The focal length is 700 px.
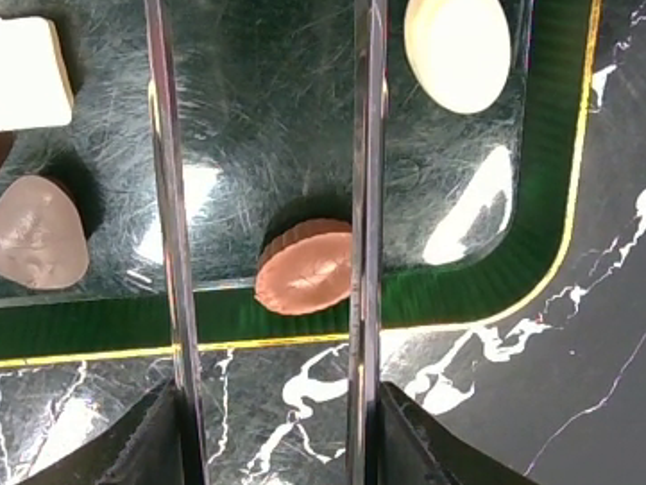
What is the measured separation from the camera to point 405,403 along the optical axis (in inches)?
4.93

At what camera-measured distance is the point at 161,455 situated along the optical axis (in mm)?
115

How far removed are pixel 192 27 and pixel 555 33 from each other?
97 mm

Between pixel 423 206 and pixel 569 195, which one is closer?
pixel 569 195

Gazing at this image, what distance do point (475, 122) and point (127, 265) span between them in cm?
11.5

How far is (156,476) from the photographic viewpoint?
0.110 m

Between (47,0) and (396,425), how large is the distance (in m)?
0.147

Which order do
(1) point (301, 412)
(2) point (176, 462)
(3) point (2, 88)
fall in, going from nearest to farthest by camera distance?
(2) point (176, 462) < (3) point (2, 88) < (1) point (301, 412)

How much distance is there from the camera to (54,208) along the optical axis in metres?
0.192

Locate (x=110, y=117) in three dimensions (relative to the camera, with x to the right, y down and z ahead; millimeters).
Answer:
(-61, -36, 202)

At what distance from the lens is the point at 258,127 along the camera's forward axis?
0.207 m

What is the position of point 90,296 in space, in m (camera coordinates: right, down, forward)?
(-0.076, 0.018, 0.226)

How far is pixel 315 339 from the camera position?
0.216 m

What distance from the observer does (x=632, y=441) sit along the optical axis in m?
0.275

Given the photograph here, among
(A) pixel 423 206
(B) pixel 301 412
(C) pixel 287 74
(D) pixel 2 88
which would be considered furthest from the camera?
(B) pixel 301 412

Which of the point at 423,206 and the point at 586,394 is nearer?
the point at 423,206

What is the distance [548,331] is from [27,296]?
17.9 centimetres

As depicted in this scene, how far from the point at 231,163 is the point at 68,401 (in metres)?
0.111

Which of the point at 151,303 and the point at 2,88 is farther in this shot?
the point at 151,303

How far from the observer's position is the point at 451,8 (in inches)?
7.47

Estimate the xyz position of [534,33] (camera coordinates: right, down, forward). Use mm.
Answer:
(58, -57, 201)

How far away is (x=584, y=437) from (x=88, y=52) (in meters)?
0.224

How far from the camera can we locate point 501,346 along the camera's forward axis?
0.823 feet
